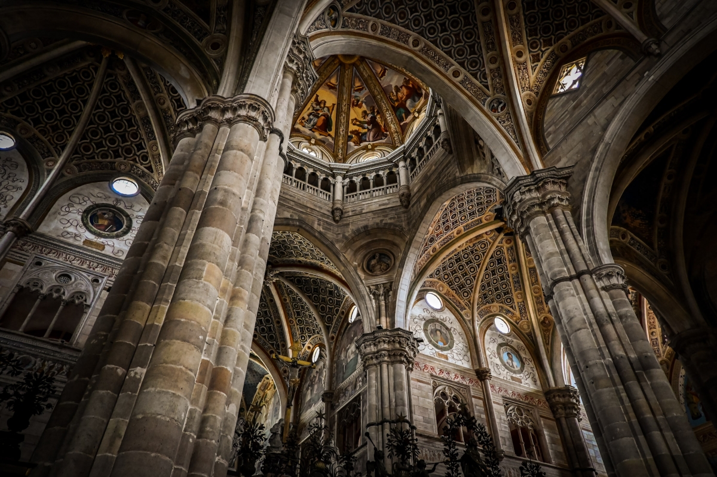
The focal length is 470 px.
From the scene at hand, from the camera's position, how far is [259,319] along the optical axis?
19141mm

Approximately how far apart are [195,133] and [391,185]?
1060cm

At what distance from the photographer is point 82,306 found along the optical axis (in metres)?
11.0

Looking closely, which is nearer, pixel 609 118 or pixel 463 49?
pixel 609 118

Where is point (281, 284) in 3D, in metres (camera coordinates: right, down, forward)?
(-3.07, 1.83, 18.50)

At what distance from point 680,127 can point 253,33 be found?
32.5 ft

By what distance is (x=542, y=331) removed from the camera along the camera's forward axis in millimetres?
17750

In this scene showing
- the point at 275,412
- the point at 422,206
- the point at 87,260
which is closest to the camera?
the point at 87,260

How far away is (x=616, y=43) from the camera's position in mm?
10406

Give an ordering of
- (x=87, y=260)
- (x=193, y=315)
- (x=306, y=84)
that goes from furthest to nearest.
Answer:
(x=87, y=260), (x=306, y=84), (x=193, y=315)

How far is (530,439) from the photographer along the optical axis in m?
15.0

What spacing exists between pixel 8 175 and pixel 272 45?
8.35 m

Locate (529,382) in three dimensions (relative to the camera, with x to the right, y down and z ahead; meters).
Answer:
(6.18, 5.22, 16.80)

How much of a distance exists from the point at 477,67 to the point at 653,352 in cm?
829

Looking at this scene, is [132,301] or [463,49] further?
[463,49]

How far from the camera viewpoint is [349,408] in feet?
48.9

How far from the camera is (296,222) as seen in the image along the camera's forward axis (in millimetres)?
15719

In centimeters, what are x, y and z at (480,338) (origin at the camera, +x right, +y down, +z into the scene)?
(446, 366, 1709)

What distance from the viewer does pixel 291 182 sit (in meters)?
16.6

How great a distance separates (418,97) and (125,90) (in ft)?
34.8

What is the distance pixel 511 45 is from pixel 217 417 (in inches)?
452

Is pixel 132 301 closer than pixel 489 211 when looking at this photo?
Yes

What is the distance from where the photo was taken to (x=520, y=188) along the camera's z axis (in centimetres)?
1005
